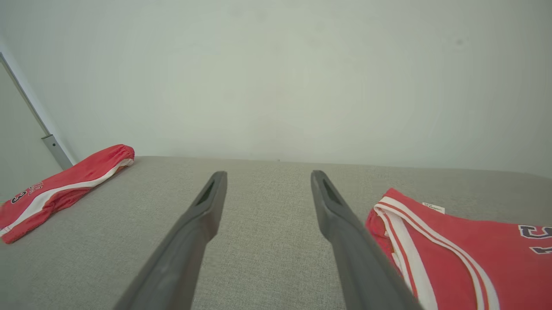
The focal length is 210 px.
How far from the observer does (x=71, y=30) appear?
0.631m

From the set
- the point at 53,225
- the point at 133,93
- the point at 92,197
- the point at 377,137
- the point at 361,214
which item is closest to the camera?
the point at 361,214

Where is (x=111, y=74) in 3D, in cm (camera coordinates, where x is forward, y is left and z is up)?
(66.7, 52.6, 25.7)

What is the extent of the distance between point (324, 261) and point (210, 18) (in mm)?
562

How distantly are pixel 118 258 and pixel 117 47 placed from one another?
0.631 m

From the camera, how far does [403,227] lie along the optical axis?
0.732ft

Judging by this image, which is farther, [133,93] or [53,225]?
[133,93]

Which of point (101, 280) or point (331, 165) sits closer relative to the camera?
point (101, 280)

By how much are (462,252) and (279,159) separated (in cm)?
48.3

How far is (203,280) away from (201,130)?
0.514 m

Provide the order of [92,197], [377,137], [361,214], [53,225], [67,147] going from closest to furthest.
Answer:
1. [361,214]
2. [53,225]
3. [92,197]
4. [377,137]
5. [67,147]

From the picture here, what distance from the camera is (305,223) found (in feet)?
0.902

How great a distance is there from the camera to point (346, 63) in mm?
465

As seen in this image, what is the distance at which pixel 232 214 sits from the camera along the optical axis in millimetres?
306

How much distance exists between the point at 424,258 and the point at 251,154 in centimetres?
51.8

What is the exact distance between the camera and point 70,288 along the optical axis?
9.38 inches

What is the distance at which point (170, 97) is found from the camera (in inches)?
25.37

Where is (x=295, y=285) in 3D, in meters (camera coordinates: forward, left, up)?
(0.208, -0.021, -0.131)

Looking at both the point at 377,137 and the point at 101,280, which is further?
the point at 377,137

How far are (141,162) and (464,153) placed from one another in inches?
30.76

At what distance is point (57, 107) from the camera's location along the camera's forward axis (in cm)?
82.8

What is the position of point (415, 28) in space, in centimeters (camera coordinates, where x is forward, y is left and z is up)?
(40.1, -27.5, 24.6)

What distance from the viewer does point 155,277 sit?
0.057 m
